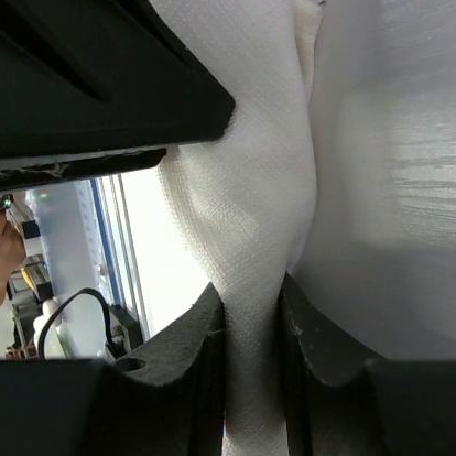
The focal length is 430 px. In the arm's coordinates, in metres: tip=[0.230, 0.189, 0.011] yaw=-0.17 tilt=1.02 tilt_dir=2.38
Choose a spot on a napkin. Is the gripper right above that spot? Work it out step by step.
Napkin: at (250, 126)
Spot straight below the gripper: (275, 277)
Gap right in the image ≈ 0.012 m, ignoring height (the point only appears left of the landing spot because of the viewpoint)
Gap up in the image ≈ 0.056 m
Image right, in the arm's axes = (cos(yaw), sin(yaw)) = (cos(-0.17), sin(-0.17)) = (0.986, -0.169)
Image up, in the arm's axes = (-sin(yaw), cos(yaw)) = (0.169, 0.986)
Move = gap right × image right + gap up × image up = 0.012 × (0.986, -0.169) + 0.056 × (0.169, 0.986) = (0.021, 0.053) m
New position = tip + move = (0.230, 0.189) + (0.021, 0.053) = (0.251, 0.242) m
Distance to move = √(0.021² + 0.053²) = 0.057 m
Lined up (within 0.02 m)? 0.057 ≥ 0.02, so no
